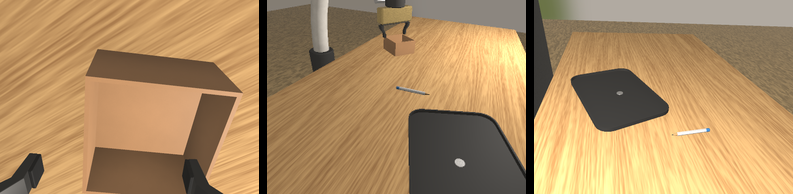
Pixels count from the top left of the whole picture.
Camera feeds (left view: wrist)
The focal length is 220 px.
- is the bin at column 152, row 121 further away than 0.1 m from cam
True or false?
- True
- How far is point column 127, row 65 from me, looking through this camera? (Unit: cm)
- Around 15.2 cm
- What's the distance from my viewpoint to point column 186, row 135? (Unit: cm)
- Around 21.3 cm
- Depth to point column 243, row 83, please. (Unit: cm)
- Around 19.0 cm
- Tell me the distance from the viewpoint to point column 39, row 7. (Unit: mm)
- Around 162 mm
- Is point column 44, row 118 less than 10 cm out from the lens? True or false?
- False
